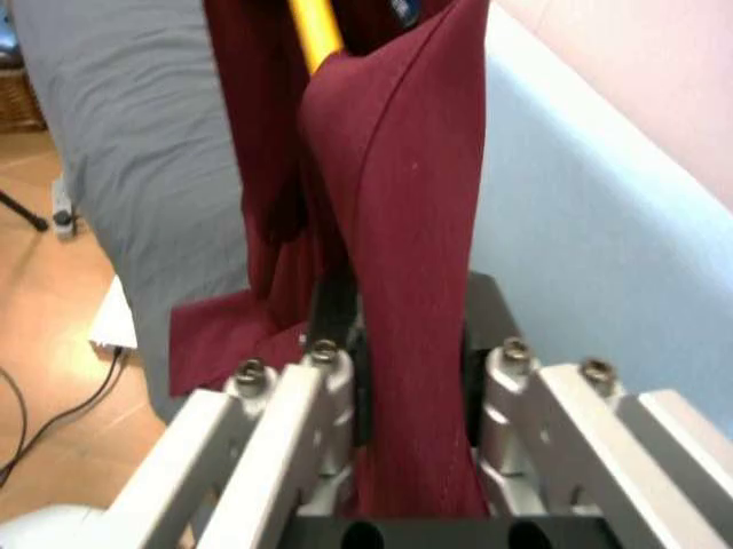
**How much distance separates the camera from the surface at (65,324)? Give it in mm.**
It's roughly 997 millimetres from the lens.

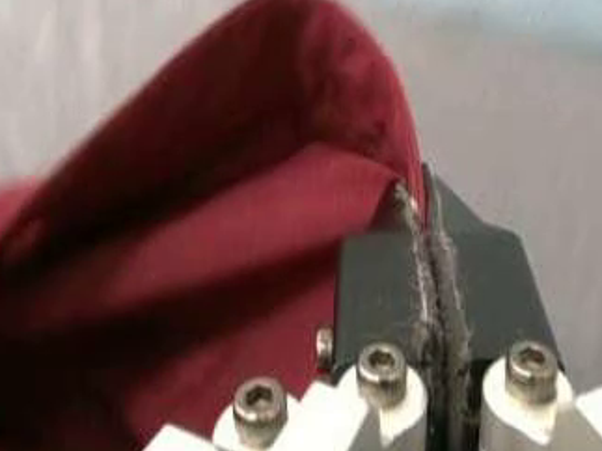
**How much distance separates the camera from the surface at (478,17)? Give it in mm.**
It's roughly 358 millimetres from the lens.

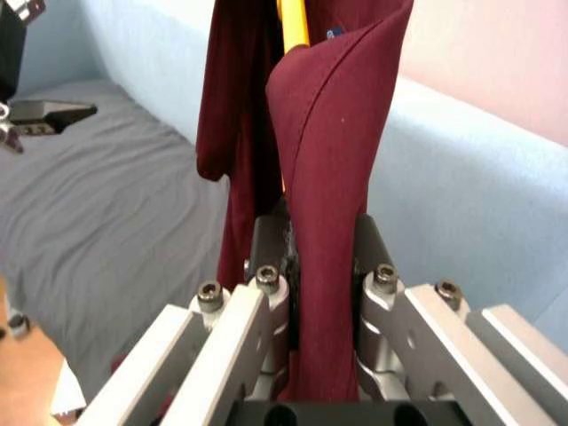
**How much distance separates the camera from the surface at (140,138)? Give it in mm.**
It's roughly 1029 millimetres from the lens.

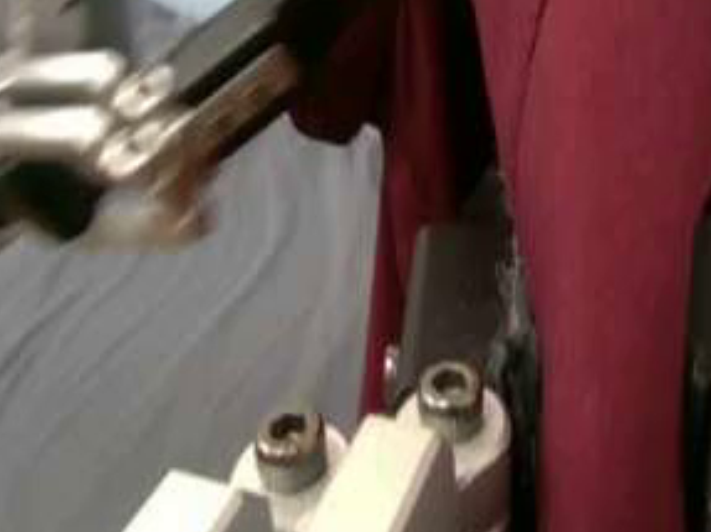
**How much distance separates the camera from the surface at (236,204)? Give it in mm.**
It's roughly 916 millimetres from the lens.

